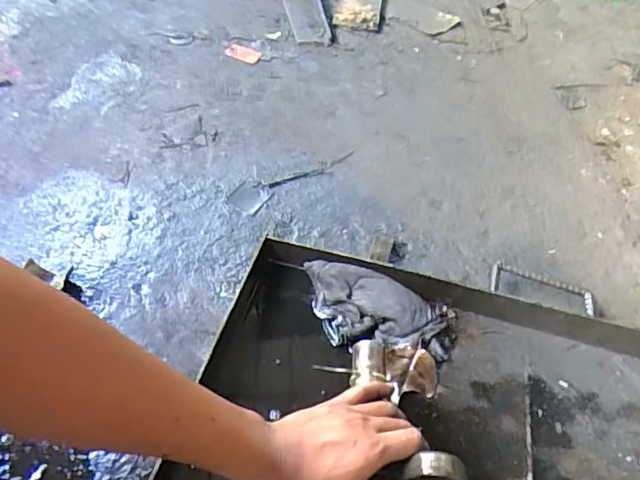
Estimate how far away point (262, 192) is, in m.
0.822
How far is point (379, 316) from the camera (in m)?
0.615
